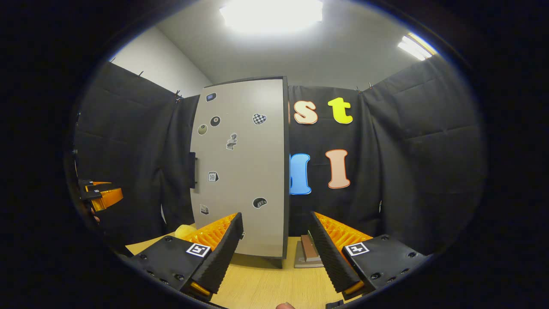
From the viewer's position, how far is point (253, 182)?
0.423 metres

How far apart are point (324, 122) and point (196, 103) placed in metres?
1.162

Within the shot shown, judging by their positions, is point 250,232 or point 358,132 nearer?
point 250,232

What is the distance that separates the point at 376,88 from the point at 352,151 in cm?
67.4

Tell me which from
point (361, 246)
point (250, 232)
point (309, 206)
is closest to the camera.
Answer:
point (361, 246)

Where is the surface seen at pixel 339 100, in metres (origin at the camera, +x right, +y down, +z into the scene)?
(0.574, -0.584, 1.044)

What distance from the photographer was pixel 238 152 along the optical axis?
0.438 metres

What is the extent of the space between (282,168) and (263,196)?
115mm

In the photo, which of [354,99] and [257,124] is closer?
[257,124]

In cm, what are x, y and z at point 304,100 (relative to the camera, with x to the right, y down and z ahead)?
(26.0, -57.4, 110.2)

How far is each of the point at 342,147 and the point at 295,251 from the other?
0.882 m

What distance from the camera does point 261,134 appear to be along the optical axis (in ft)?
1.402

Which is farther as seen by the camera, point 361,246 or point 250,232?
point 250,232

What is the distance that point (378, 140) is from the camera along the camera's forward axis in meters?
0.769

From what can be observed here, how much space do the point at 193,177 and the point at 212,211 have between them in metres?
0.158

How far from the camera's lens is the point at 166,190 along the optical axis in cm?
87.2

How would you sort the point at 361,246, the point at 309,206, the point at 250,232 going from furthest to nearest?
1. the point at 309,206
2. the point at 250,232
3. the point at 361,246

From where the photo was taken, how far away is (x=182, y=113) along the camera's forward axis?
1.022m

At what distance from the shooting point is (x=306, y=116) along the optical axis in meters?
1.072

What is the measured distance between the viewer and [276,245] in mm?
396

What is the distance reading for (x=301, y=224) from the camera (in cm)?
93.3

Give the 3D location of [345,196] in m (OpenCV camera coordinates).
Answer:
(0.535, 0.337, 0.914)

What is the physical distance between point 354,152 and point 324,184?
37.3 centimetres
